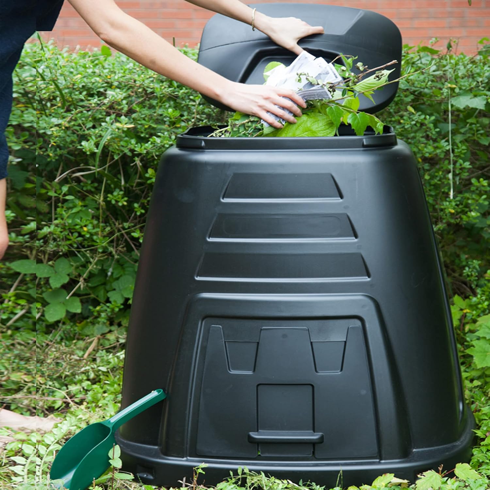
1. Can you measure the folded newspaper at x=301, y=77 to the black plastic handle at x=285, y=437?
Approx. 0.75 metres.
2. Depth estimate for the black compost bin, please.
Approx. 1.64 metres.
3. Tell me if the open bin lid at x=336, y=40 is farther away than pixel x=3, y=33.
Yes.
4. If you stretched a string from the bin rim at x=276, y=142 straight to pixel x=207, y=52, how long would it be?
Approx. 0.49 metres.
